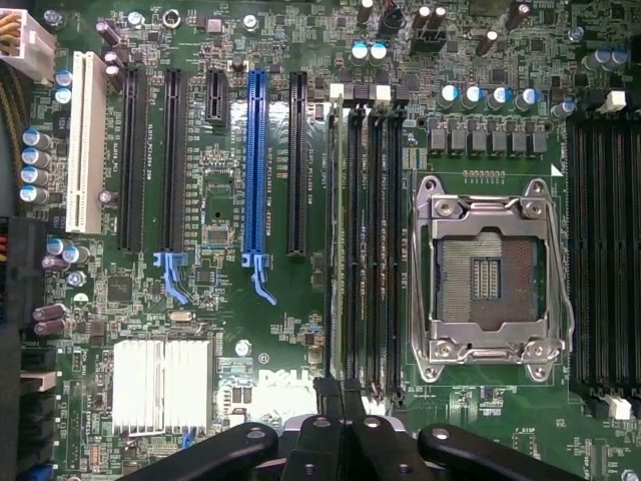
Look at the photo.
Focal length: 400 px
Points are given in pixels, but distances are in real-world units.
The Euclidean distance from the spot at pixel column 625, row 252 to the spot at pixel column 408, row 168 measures 0.12 m.
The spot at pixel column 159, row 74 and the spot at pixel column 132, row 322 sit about 0.13 m from each other.
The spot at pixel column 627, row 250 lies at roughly 0.20 m from the camera.
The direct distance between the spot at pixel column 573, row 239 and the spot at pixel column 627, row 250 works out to 0.03 m.
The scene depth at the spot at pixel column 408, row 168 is 0.20 m.
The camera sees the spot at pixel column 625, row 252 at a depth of 0.20 m.
